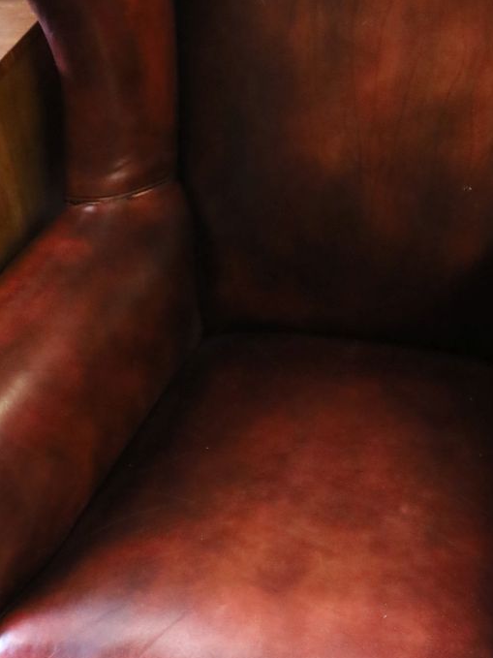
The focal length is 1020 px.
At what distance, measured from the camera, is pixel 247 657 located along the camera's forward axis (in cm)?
91

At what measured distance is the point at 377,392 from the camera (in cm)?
119

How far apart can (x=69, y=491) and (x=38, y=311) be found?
0.19 m

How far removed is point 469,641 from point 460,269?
18.1 inches

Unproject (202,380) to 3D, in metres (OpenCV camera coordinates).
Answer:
(-0.05, 0.06, 1.26)

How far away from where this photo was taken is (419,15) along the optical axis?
1108 mm

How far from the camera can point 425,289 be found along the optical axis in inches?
48.2

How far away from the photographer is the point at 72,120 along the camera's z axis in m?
1.19

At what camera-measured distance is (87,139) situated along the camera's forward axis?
47.0 inches

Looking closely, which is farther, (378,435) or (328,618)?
(378,435)

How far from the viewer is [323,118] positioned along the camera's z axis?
1177 mm

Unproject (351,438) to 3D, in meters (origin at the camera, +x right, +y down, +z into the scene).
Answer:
(0.12, 0.12, 1.12)

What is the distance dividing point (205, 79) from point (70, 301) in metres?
0.32

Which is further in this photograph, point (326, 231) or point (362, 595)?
point (326, 231)

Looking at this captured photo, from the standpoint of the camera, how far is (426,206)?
3.86 feet

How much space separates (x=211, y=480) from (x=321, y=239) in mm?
329

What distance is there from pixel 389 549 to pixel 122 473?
32cm

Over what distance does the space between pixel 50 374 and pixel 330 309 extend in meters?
0.39

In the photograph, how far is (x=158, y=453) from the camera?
3.79 feet

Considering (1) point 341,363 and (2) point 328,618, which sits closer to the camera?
(2) point 328,618

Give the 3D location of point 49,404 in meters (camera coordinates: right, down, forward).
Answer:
(-0.19, 0.07, 1.03)
